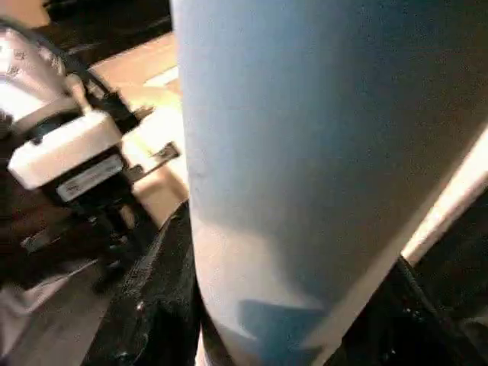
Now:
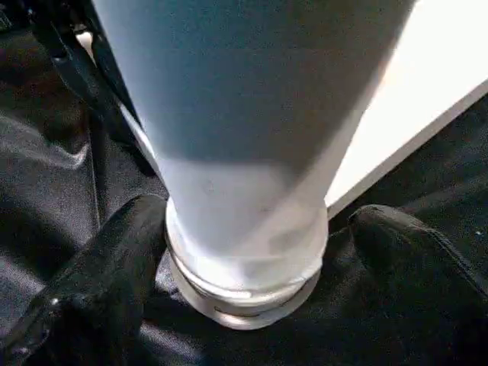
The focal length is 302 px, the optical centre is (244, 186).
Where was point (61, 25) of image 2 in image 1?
[107, 206]
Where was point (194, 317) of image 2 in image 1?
out of view
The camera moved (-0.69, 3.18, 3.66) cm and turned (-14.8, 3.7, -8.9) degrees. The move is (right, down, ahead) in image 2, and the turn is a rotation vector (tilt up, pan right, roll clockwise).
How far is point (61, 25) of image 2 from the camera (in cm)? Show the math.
Match in image 1: (107, 206)
Lens distortion: small
Corrected for the turn = (107, 206) rotated by (14.8, -3.7, 8.9) degrees = (83, 102)
Parallax in y = 102 − 25 = 77 px
Pixels from centre = 102 − 186 = -84 px
Depth = (focal length × move down − pixels from centre × move ahead) / parallax = (302 × 3.18 − (-84) × 3.66) / 77 = (960.36 − (-307.44)) / 77 = 1267.8 / 77 = 16.5 cm
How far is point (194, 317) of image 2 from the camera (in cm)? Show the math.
Match in image 1: out of view, so can't triangulate
Depth ≈ 15.5 cm
